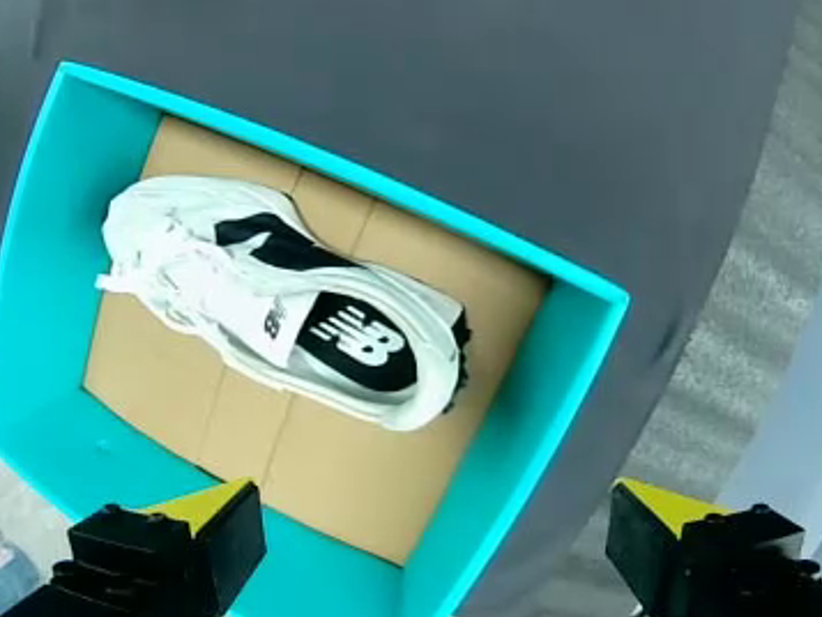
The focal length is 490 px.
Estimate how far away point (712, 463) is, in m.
0.39
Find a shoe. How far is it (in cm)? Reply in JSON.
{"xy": [219, 256], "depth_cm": 26.7}
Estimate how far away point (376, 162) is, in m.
0.36
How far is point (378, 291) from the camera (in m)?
0.28
